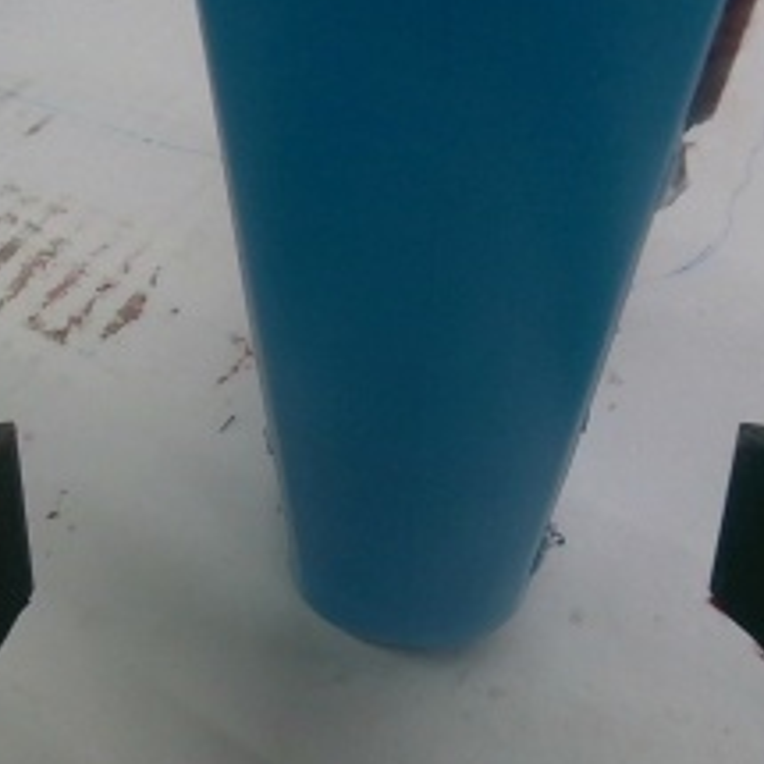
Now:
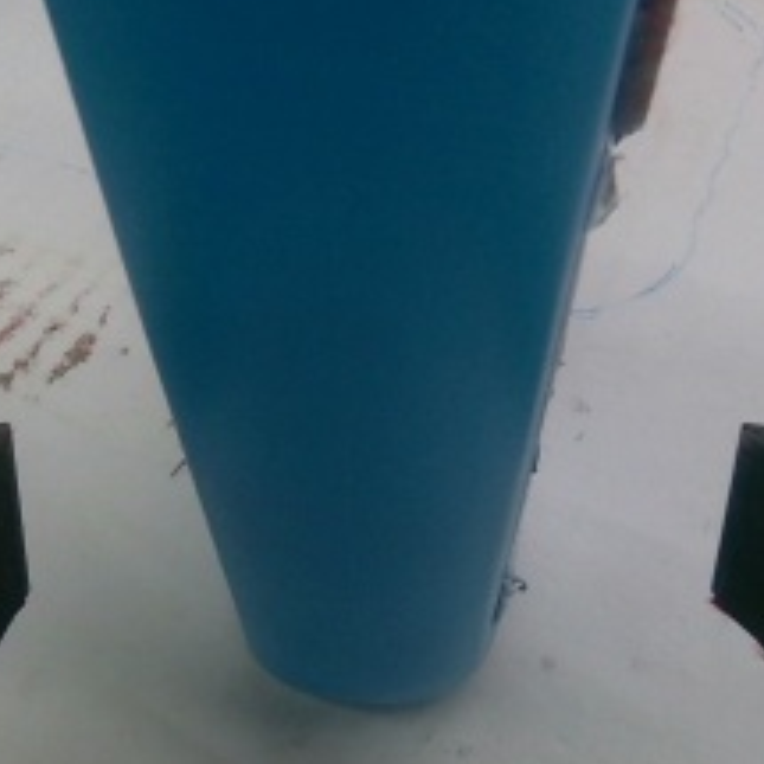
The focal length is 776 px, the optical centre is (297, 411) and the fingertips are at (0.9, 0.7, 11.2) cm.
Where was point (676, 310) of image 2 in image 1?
[709, 289]
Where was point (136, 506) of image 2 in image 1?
[187, 458]
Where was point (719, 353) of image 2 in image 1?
[749, 332]
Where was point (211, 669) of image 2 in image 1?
[255, 612]
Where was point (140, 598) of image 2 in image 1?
[189, 544]
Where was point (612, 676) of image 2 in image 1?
[637, 630]
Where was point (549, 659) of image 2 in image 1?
[578, 611]
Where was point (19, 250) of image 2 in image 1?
[71, 210]
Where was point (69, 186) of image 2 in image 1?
[119, 150]
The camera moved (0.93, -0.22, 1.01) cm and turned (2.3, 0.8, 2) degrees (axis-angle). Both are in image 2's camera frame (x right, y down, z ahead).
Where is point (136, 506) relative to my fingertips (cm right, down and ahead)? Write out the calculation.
Match in image 1: (187, 458)
Lens distortion: small
With the camera's turn undone = (187, 458) rotated by (-2.3, -0.8, -2) degrees = (178, 494)
Disparity in x = 178 - 136 = 42 px
Pixels from centre = 178 - 297 = -119 px
Depth = (focal length * move right - pixels from centre * move ahead) / disparity = (776 * 0.93 - (-119) * 1.01) / 42 = (721.68 - (-120.19)) / 42 = 841.87 / 42 = 20.0 cm
Right of the camera = (x - centre x) * depth / focal length = (136 - 297) * 20.0 / 776 = -4.1 cm
Down from the camera = (y - centre y) * depth / focal length = (506 - 411) * 20.0 / 776 = 2.4 cm
Offset = (right, down, depth) - fingertips = (-4.1, 2.4, 20.0) - (0.9, 0.7, 11.2) = (-5.0, 1.7, 8.8) cm
Would closing now pinch that exact spot? no
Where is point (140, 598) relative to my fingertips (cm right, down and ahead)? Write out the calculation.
Match in image 1: (189, 544)
Lens distortion: small
With the camera's turn undone = (189, 544) rotated by (-2.3, -0.8, -2) degrees = (182, 581)
Disparity in x = 182 - 140 = 42 px
Pixels from centre = 182 - 297 = -115 px
Depth = (focal length * move right - pixels from centre * move ahead) / disparity = (776 * 0.93 - (-115) * 1.01) / 42 = (721.68 - (-116.15)) / 42 = 837.83 / 42 = 19.9 cm
Right of the camera = (x - centre x) * depth / focal length = (140 - 297) * 19.9 / 776 = -4.0 cm
Down from the camera = (y - centre y) * depth / focal length = (598 - 411) * 19.9 / 776 = 4.8 cm
Offset = (right, down, depth) - fingertips = (-4.0, 4.8, 19.9) - (0.9, 0.7, 11.2) = (-4.9, 4.1, 8.7) cm
Would closing now pinch that exact spot? no
